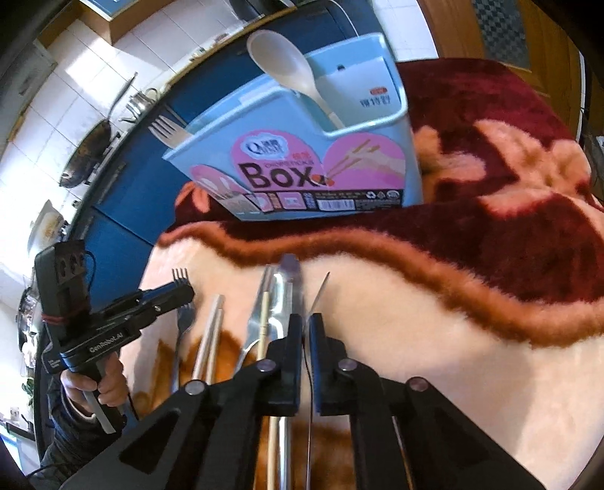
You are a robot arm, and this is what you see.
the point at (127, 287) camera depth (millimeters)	650
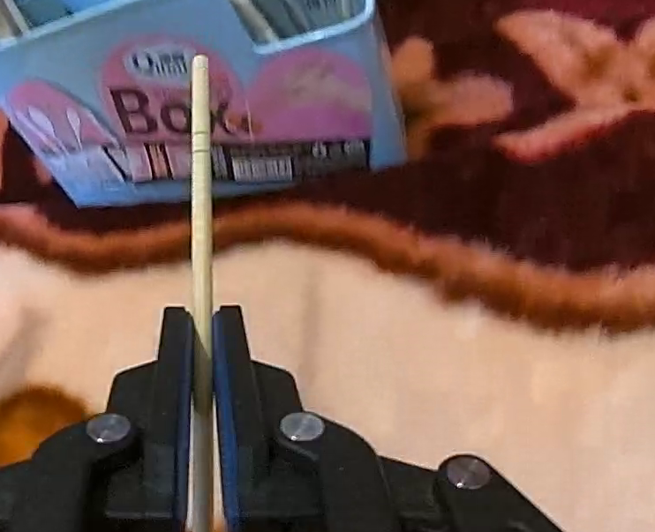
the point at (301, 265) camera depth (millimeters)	209
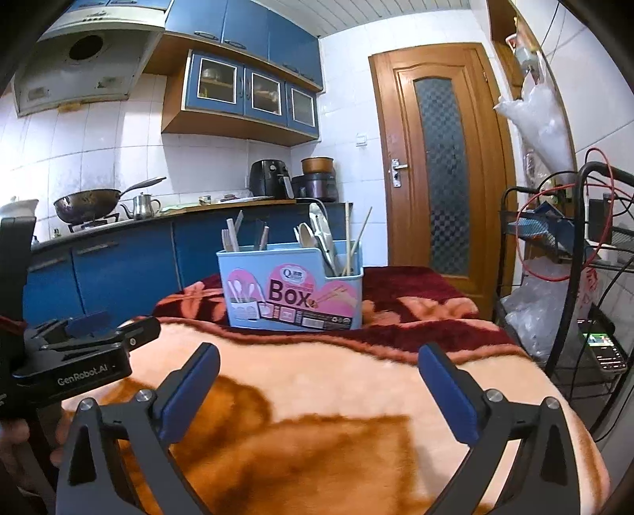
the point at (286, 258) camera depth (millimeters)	285
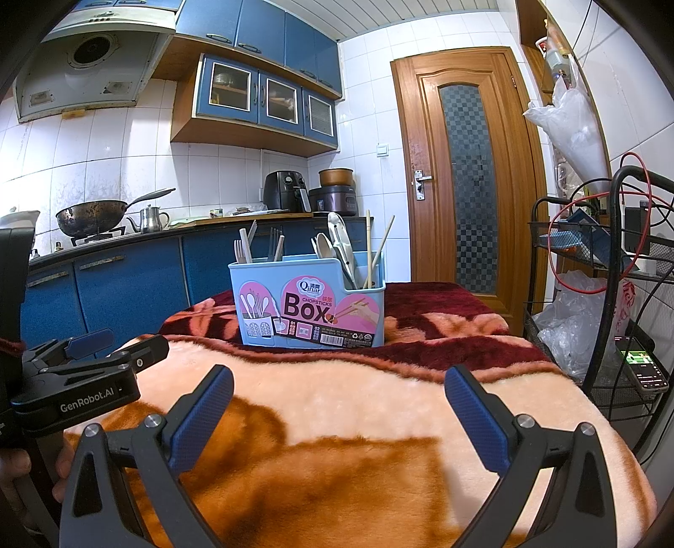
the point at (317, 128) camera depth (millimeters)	1450
